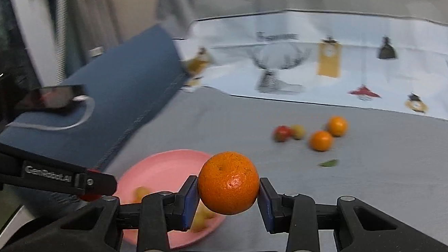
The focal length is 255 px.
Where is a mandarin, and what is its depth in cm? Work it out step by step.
Position in the image: (228, 183)
Edges: (197, 183), (259, 183)
Span in the image = 259 - 197 = 62 px
Actual span: about 3.2 cm
Depth = focal length * actual span / span in the image = 255 * 3.2 / 62 = 13.2 cm
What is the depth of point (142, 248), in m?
0.06
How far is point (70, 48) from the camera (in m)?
0.81
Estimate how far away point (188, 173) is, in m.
0.43
